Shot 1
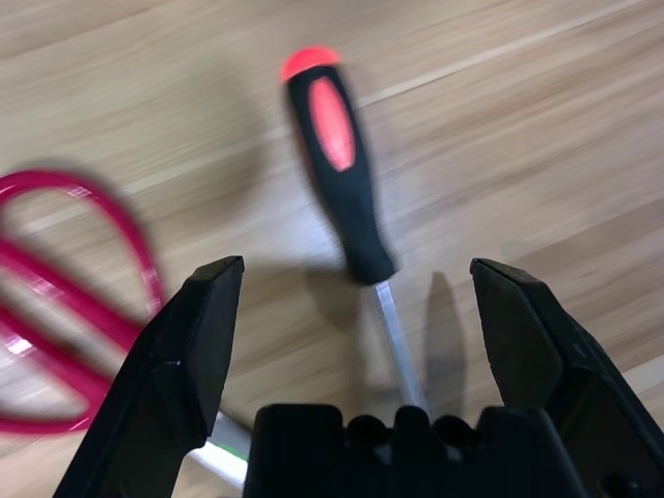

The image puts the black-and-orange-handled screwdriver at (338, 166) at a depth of 139 millimetres.
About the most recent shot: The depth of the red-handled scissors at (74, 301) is 149 millimetres.
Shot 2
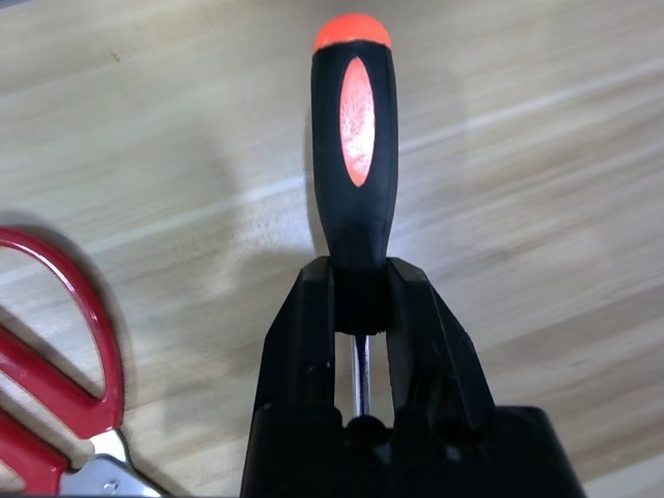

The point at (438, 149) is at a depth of 151 millimetres.
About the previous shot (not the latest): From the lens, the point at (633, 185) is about 160 millimetres away.
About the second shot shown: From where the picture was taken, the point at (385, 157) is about 112 millimetres away.
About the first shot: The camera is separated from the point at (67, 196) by 157 millimetres.
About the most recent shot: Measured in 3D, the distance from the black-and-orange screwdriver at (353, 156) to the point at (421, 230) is 50 millimetres.
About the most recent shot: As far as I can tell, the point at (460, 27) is 154 millimetres from the camera.
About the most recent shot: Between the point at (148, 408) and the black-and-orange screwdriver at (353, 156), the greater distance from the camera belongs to the point at (148, 408).
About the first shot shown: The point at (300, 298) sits 156 millimetres from the camera.
